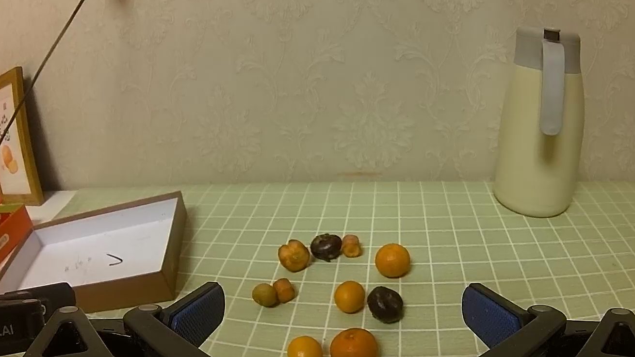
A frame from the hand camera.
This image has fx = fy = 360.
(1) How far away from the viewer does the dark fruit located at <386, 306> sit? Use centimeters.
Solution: Around 33.9 centimeters.
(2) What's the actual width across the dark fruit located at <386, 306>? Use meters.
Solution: Around 0.035 meters.
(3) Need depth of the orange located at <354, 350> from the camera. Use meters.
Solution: Around 0.290 meters.
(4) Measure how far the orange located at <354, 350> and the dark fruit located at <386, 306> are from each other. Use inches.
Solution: Around 2.5 inches.
